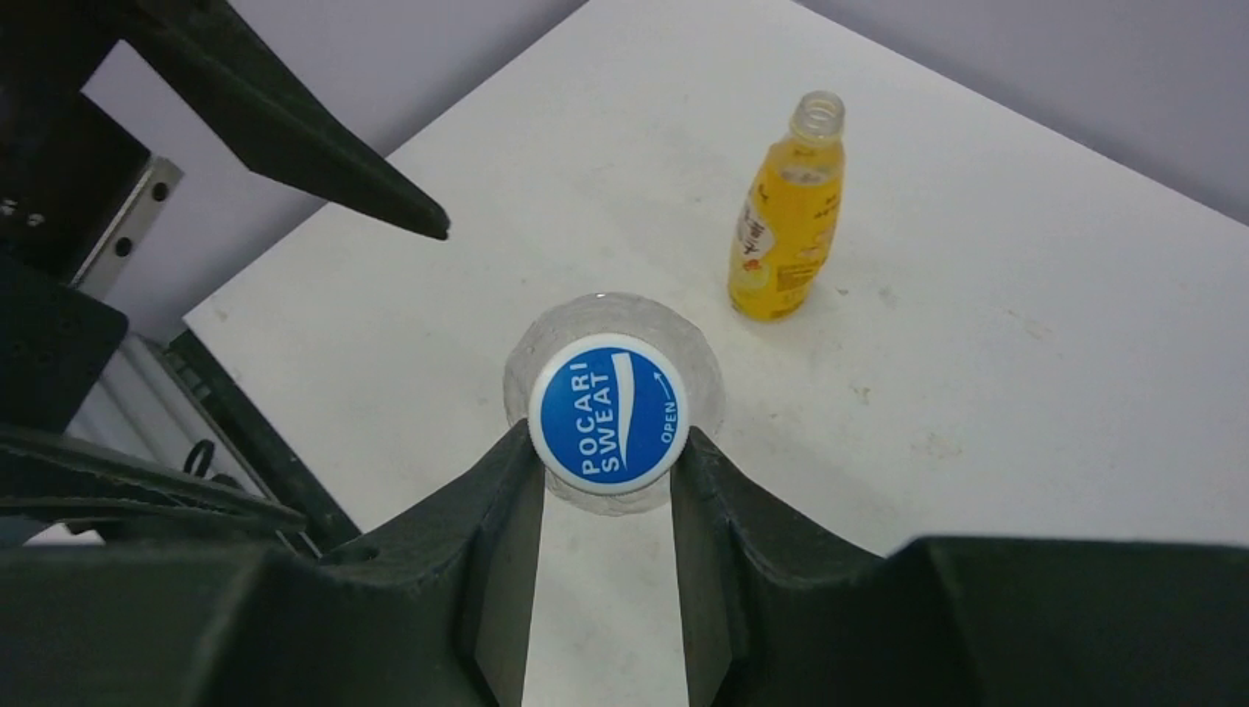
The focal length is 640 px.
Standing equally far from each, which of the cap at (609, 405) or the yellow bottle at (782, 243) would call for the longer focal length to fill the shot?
the cap
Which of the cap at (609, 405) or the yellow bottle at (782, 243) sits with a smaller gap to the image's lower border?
the cap
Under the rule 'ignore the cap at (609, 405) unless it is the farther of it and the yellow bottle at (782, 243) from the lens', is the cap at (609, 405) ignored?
yes
